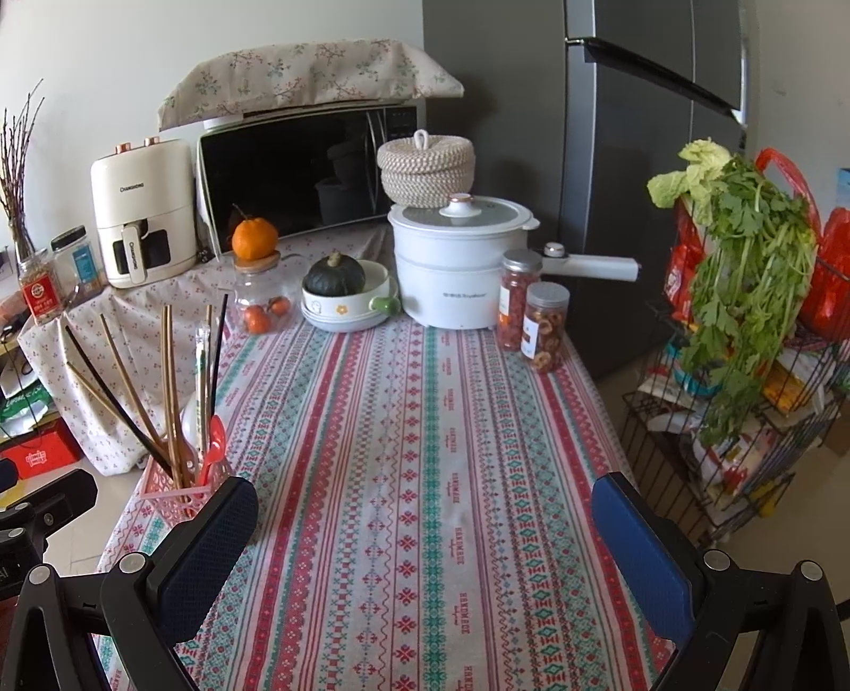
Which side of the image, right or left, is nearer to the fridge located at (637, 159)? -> right
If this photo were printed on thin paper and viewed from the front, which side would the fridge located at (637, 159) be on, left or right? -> right
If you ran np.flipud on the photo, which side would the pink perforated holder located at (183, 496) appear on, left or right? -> left
